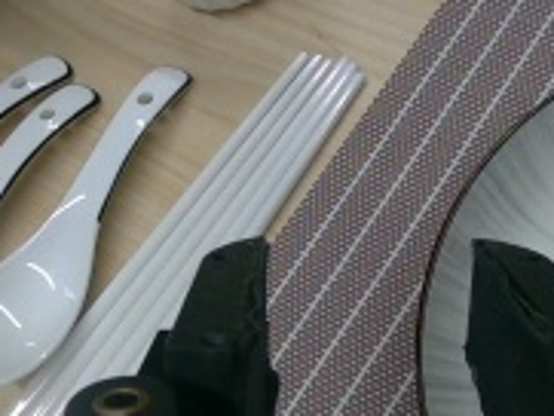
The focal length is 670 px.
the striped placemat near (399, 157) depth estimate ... 8.8 inches
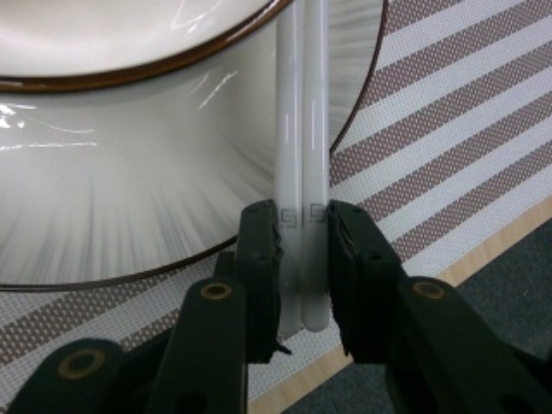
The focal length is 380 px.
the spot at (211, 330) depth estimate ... 2.3 inches
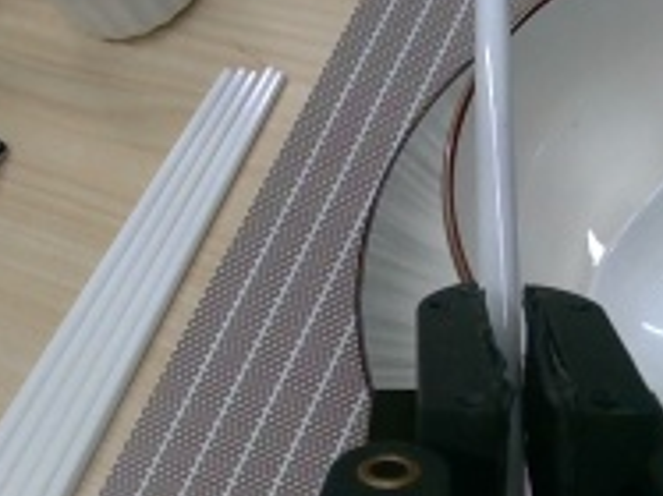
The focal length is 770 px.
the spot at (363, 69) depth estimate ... 10.6 inches
